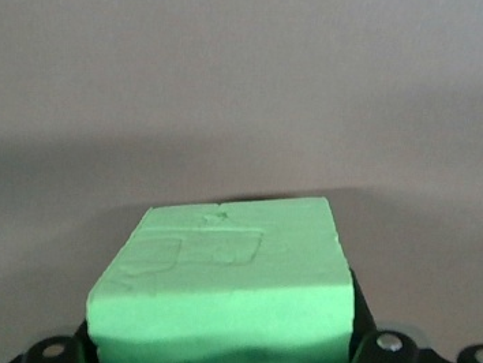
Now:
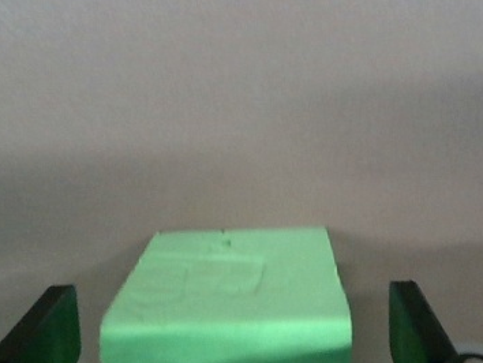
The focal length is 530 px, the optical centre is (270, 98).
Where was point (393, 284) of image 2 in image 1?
on the gripper
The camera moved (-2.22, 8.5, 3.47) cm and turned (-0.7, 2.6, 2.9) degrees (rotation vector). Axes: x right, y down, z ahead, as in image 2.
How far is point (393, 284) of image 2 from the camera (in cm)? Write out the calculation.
Match in image 1: it moves with the camera, so can't triangulate
Depth by eye: about 14.4 cm
